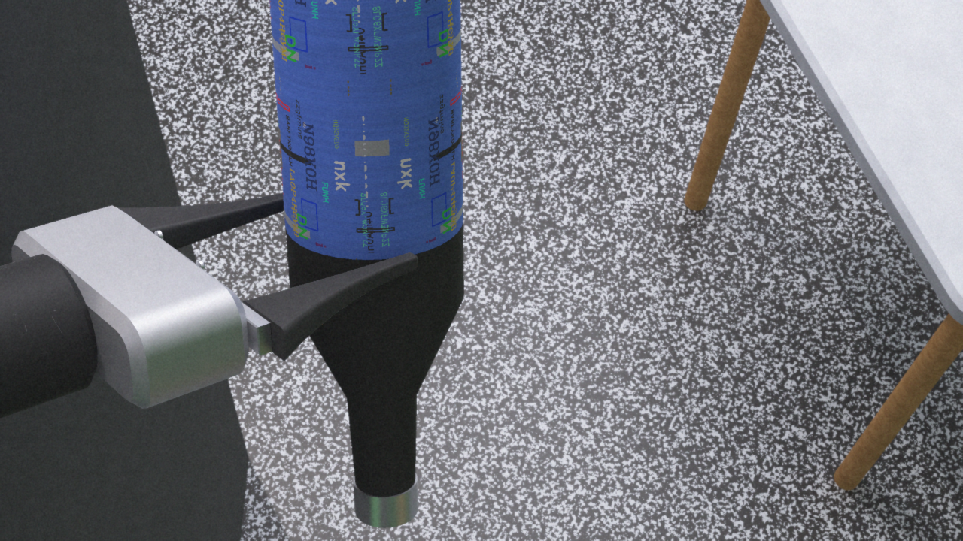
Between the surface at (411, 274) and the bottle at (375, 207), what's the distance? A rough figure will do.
0.04 m
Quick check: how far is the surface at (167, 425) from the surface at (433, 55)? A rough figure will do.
0.66 m
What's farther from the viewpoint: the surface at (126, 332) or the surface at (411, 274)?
the surface at (411, 274)
